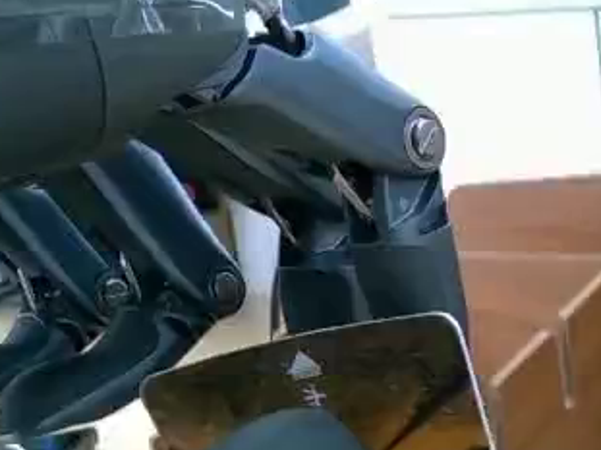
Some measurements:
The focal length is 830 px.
Between pixel (594, 190) and pixel (435, 16), the one that lies farther from the camera is pixel (435, 16).
Of the pair pixel (457, 84) and pixel (584, 259), the one farther out is pixel (457, 84).
Pixel (478, 234) has a depth from the camera of 289 mm.
As far as I can tell, pixel (578, 89) is 587 mm from the camera.
Seen from the camera, pixel (441, 12) lies at a depth of 526 mm.
Between pixel (435, 16) and pixel (578, 89), the distance is 134 mm.
